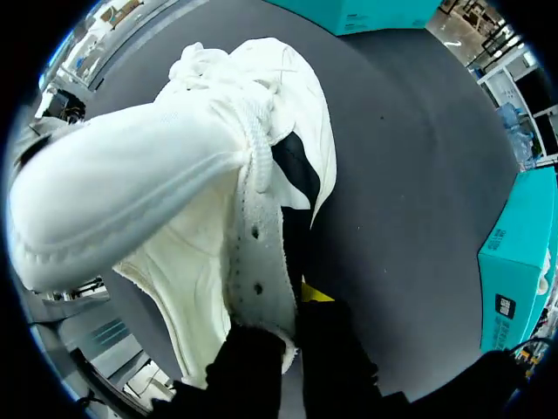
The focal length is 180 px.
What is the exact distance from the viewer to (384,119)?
0.607 feet

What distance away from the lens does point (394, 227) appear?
0.187 meters

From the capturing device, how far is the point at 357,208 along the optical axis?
189 millimetres

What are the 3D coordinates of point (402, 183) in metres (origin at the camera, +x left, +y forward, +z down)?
(-0.128, 0.185, -0.036)

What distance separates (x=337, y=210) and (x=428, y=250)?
13.5cm

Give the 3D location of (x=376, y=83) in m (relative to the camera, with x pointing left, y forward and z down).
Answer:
(-0.114, 0.184, -0.180)

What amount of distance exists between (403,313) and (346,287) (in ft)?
0.327

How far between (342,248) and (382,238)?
48 millimetres

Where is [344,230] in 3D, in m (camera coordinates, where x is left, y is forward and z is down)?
(-0.055, 0.190, 0.017)

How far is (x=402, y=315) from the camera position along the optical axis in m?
0.186

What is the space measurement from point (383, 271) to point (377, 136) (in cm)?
15.8

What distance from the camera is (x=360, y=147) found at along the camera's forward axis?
0.188 metres

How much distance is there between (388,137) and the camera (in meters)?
0.185

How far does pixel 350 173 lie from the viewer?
18.9 centimetres

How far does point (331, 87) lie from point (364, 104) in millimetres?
47

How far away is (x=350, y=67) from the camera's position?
0.608 feet

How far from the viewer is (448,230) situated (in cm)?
18.1

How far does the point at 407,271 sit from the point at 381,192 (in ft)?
0.341
